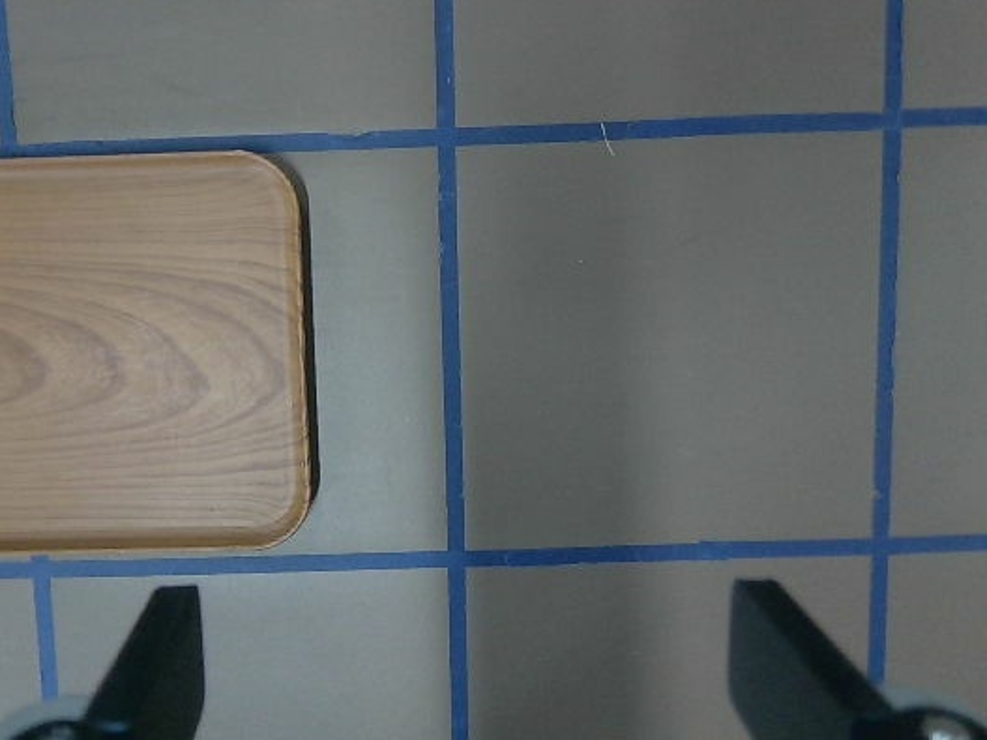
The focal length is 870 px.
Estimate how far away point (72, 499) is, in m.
0.503
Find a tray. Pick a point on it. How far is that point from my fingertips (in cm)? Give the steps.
Where the fingertips would meet: at (459, 604), depth ≈ 16.0 cm
Tray: at (47, 351), depth ≈ 49.4 cm
Forward = object depth - fingertip depth = 49.4 - 16.0 = 33.4 cm
Right of the fingertips ≈ -21.0 cm
Down from the fingertips ≈ -2.3 cm
Total distance = √(forward² + right² + down²) = √(33.4² + (-21.0)² + (-2.3)²) = 39.5 cm
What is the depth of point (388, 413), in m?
0.495
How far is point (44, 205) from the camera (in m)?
0.486
